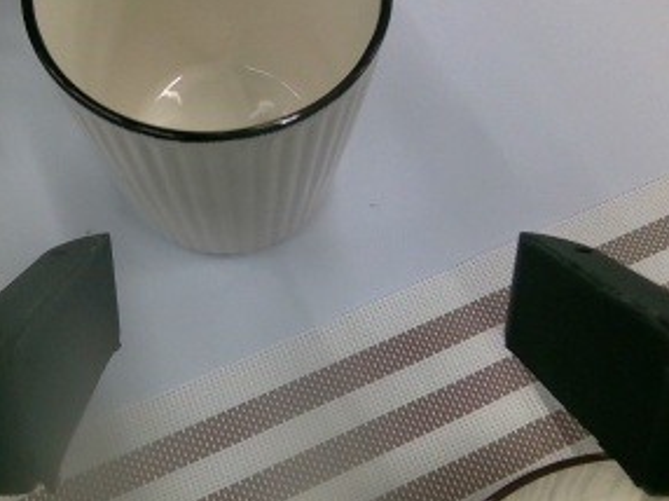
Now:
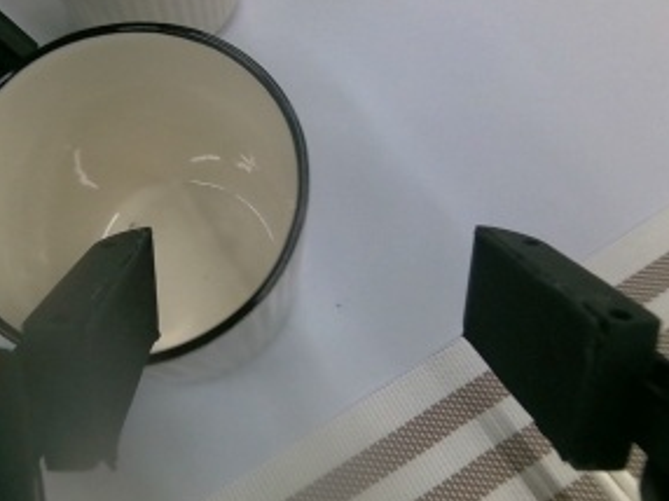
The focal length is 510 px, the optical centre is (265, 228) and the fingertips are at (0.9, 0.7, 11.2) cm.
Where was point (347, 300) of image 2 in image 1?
[383, 202]
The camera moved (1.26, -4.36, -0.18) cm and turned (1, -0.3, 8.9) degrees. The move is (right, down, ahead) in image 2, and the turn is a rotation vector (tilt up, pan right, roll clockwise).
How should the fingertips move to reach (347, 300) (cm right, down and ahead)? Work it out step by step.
Match in image 1: (383, 202)
Lens distortion: small
With the camera's turn undone = (383, 202) rotated by (-1, 0.3, -8.9) degrees = (381, 193)
Parallax in y = 193 − 300 = -107 px
Pixels from centre = 193 − 228 = -35 px
Depth = (focal length × move down − pixels from centre × move ahead) ÷ parallax = (510 × (-4.36) − (-35) × (-0.18)) ÷ (-107) = (-2223.6 − 6.3) ÷ (-107) = -2229.9 ÷ (-107) = 20.8 cm
Right of the camera = (x − centre x) × depth ÷ focal length = (347 − 265) × 20.8 ÷ 510 = 3.3 cm
Down from the camera = (y − centre y) × depth ÷ focal length = (300 − 228) × 20.8 ÷ 510 = 2.9 cm
Offset = (right, down, depth) − fingertips = (3.3, 2.9, 20.8) − (0.9, 0.7, 11.2) = (2.4, 2.2, 9.6) cm
Is that point where the fingertips would close? no
